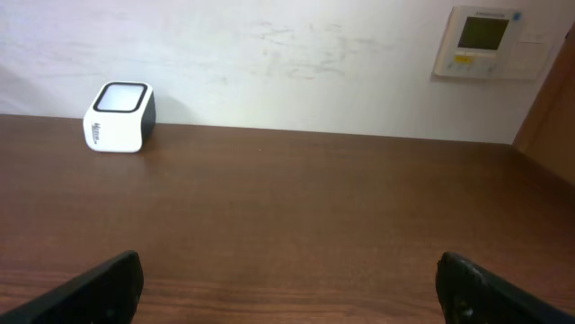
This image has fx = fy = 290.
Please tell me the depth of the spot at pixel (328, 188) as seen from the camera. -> 450mm
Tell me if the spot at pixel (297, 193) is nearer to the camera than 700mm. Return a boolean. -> true
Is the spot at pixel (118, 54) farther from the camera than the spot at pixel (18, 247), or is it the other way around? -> the spot at pixel (118, 54)
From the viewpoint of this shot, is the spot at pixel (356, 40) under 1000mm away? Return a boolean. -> true
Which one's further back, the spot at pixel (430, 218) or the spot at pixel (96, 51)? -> the spot at pixel (96, 51)
